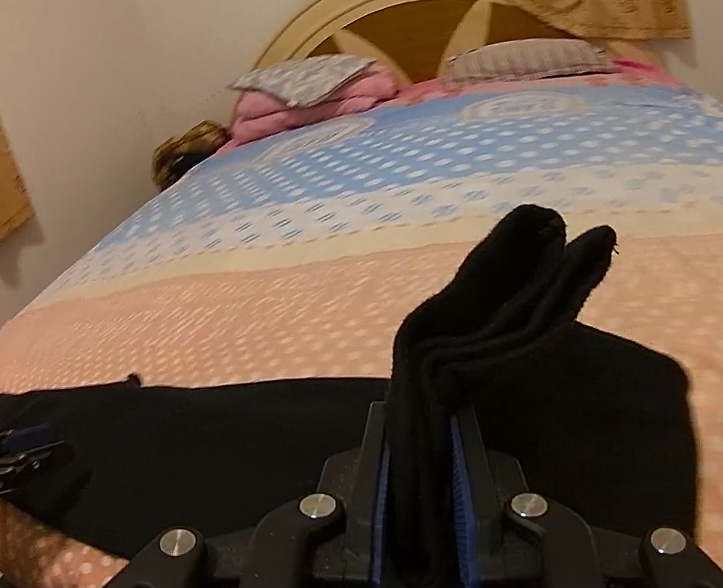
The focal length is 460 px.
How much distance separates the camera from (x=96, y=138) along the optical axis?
183.0 centimetres

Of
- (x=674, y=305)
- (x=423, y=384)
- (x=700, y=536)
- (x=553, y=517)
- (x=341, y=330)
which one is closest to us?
(x=553, y=517)

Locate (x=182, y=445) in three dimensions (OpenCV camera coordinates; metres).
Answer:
(-0.130, 0.107, 0.298)

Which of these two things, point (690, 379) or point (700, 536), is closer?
point (700, 536)

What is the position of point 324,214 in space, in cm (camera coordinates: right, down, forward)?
(-5.6, -11.9, 67.7)

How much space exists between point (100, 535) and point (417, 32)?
1889 millimetres

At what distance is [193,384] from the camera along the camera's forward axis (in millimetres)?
386

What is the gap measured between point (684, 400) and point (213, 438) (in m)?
0.293

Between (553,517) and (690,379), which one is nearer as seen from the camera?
(553,517)

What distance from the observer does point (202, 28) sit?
1.866 m

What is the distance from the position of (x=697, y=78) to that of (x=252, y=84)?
1791mm

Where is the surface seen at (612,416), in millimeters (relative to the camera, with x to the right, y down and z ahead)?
(123, 61, 196)

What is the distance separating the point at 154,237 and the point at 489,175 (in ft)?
2.138

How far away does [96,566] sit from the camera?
0.813 feet

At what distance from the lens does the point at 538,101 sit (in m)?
1.005

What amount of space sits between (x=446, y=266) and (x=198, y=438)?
0.873ft

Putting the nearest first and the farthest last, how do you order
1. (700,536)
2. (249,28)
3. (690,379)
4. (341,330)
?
1. (700,536)
2. (690,379)
3. (341,330)
4. (249,28)

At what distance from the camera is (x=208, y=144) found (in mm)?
1824

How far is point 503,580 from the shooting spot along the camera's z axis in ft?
0.197

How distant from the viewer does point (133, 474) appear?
294 millimetres

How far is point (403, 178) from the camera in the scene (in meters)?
0.715

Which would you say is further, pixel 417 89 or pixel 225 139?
pixel 225 139

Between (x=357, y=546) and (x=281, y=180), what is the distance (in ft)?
2.965
